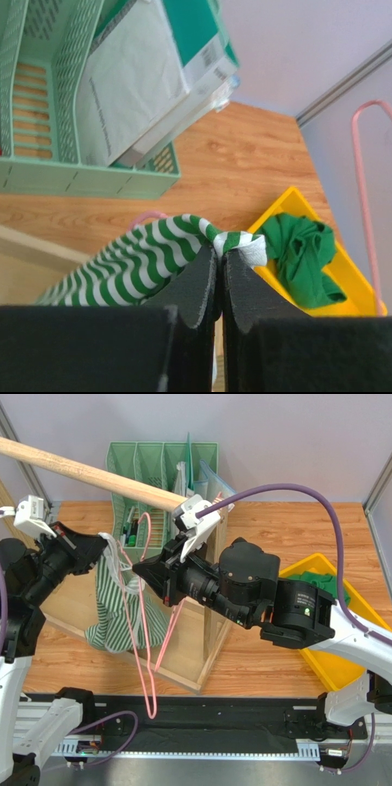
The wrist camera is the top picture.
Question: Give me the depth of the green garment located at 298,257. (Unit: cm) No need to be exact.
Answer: 68 cm

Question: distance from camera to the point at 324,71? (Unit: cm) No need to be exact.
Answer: 91 cm

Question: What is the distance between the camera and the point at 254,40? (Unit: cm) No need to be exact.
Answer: 76 cm

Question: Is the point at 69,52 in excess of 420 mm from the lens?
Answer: yes

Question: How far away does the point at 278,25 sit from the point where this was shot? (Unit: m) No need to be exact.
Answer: 0.73 m

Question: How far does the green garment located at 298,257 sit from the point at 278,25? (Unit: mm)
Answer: 485 mm

